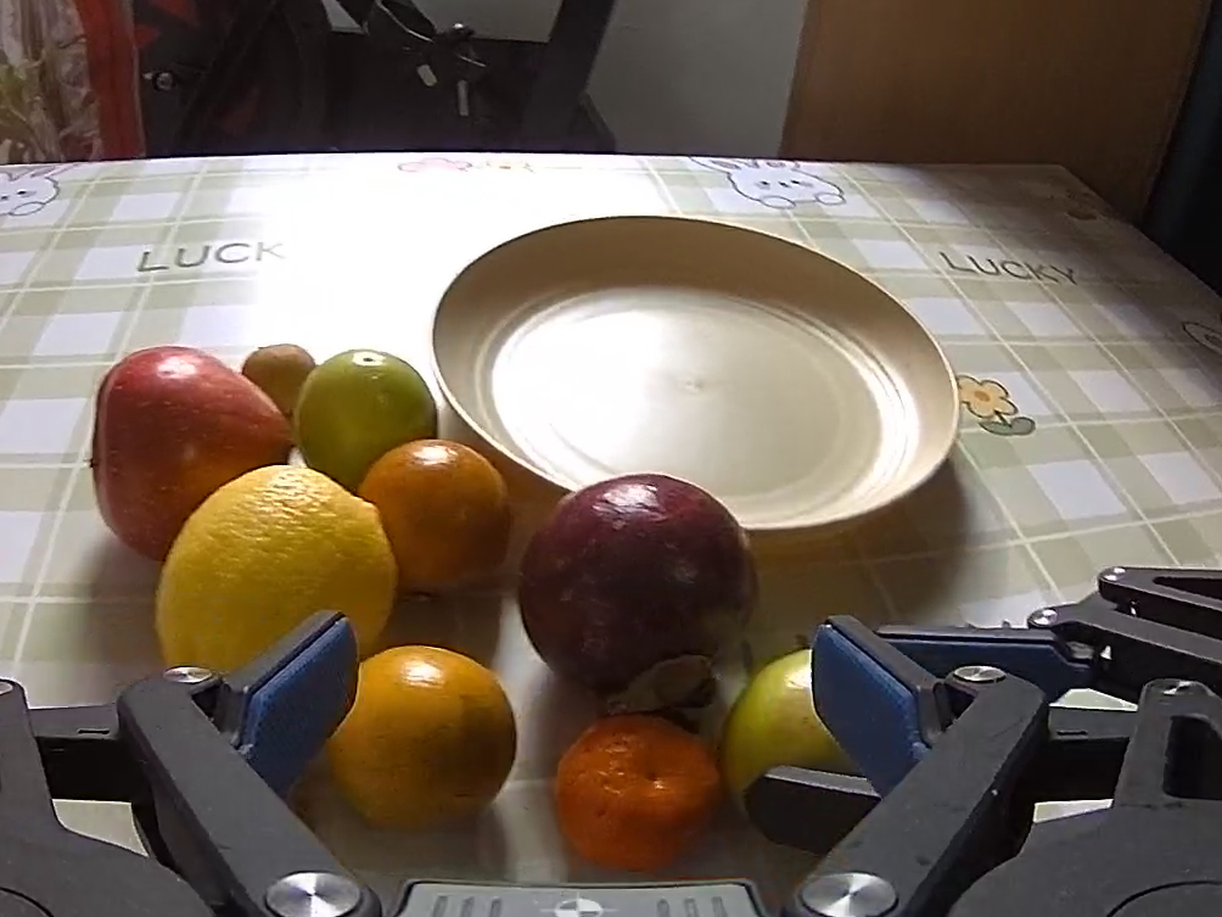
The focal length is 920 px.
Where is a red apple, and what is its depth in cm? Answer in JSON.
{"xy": [180, 445], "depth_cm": 22.3}
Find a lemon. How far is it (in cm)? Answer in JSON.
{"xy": [278, 566], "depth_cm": 19.5}
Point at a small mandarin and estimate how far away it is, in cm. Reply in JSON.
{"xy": [637, 792], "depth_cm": 18.4}
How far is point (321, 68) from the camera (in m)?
1.141
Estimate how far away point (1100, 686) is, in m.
0.186
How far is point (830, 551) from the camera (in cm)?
28.6
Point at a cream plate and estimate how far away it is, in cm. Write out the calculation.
Position in the image: (892, 432)
Edge pixels: (436, 308), (957, 428)
Size in the image = √((957 − 436)² + (428 − 308)²) = 535 px
Physical size ≈ 19.3 cm
Distance = focal length × physical size ÷ size in the image = 920 × 19.3 ÷ 535 = 33.2 cm
